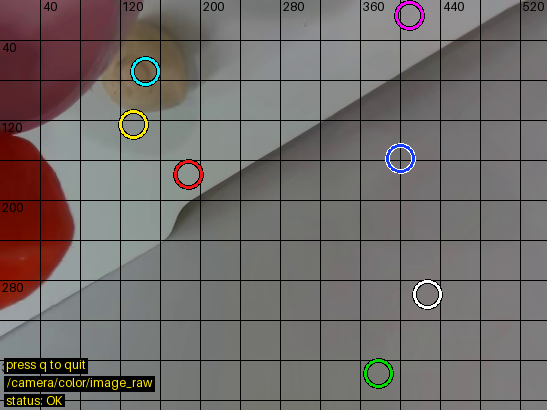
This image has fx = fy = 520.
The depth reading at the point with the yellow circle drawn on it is 40.9 centimetres.
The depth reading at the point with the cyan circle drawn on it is 33.7 centimetres.
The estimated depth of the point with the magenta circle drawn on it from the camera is 36.4 centimetres.
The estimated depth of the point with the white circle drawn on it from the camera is 29.2 centimetres.
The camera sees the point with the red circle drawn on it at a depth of 45.1 centimetres.
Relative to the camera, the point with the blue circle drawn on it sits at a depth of 37.6 centimetres.
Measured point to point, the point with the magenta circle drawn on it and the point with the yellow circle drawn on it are 22.0 centimetres apart.
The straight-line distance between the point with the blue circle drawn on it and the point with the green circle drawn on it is 16.0 centimetres.
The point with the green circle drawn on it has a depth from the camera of 28.1 centimetres.
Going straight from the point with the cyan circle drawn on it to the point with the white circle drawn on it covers 22.1 centimetres.
